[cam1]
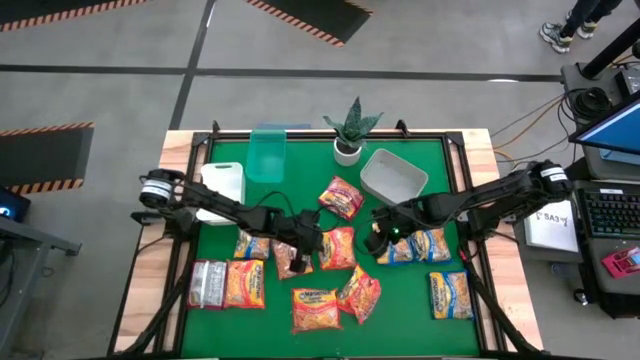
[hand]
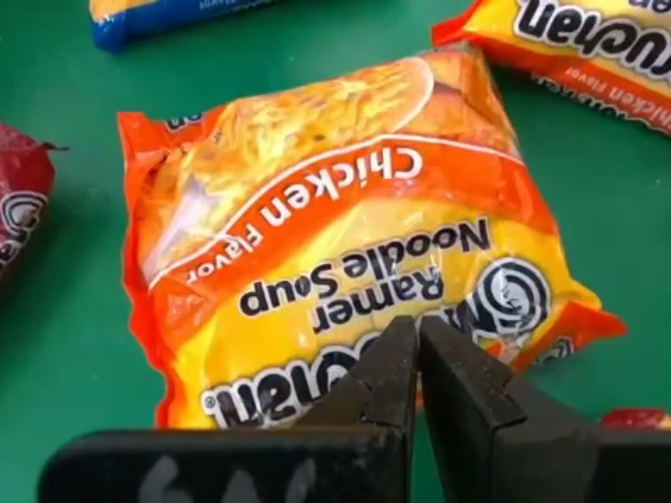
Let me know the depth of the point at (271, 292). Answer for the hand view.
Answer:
Estimated at 12 centimeters.
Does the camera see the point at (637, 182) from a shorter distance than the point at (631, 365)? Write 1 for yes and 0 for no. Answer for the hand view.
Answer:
0
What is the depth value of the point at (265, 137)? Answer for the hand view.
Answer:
Looks like 13 centimeters.
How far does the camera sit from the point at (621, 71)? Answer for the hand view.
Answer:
Somewhere near 15 centimeters.
